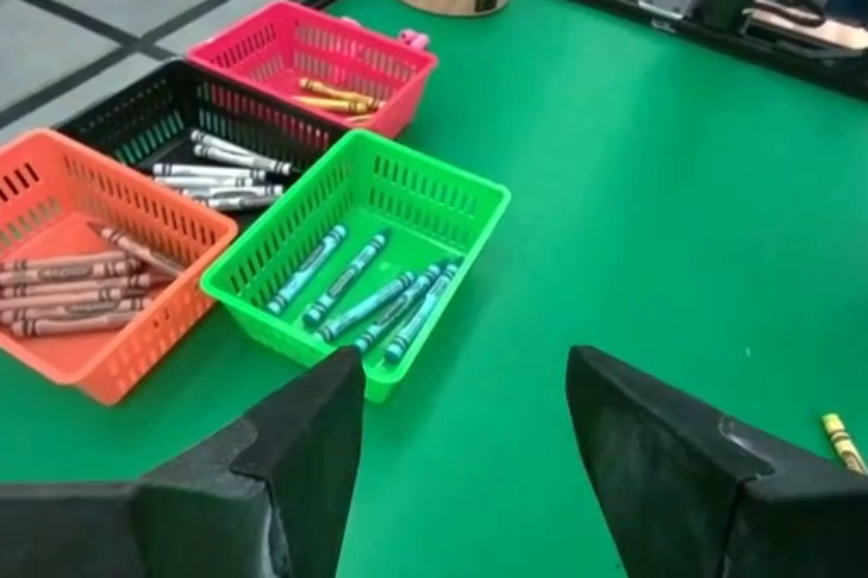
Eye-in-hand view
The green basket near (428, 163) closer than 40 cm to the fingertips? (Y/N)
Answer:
Y
